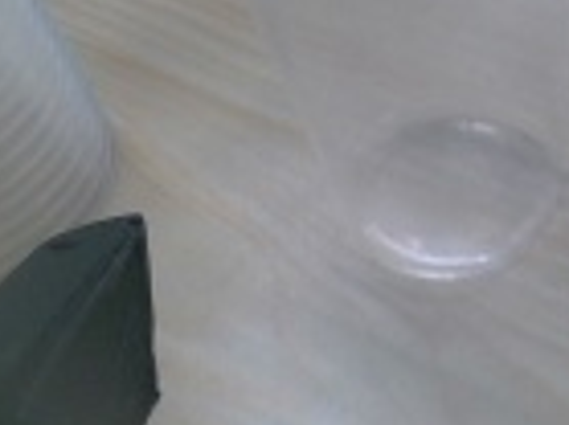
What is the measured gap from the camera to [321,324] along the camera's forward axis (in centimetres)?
18.5

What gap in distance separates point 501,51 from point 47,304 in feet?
0.295

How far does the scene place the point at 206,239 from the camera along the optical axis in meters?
0.208

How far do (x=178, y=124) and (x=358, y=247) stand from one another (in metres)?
0.067

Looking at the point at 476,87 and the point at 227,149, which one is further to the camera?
the point at 227,149

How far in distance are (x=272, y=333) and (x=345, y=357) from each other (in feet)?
0.057

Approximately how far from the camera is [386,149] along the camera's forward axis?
16.1cm

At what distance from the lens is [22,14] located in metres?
0.193

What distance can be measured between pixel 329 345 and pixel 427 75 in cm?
6.4

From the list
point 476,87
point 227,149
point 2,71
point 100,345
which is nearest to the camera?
point 100,345

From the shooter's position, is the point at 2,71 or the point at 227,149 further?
the point at 227,149

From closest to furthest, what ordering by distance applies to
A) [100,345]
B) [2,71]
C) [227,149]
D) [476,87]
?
[100,345]
[476,87]
[2,71]
[227,149]

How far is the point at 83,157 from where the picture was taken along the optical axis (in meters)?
0.216

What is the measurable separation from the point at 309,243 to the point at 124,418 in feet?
0.360

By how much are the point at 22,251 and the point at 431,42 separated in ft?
0.375

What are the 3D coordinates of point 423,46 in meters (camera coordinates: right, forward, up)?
(0.022, 0.138, 0.026)

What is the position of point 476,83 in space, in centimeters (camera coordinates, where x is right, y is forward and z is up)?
(3.2, 14.6, 2.1)

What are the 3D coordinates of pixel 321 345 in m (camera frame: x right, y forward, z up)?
(0.008, 0.182, -0.027)

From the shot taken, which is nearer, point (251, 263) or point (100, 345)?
point (100, 345)

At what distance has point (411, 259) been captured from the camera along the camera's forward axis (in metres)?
0.189

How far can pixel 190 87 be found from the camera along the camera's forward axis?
244 millimetres

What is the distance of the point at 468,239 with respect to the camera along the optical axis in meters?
0.182

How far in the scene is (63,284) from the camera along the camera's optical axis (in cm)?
8.5
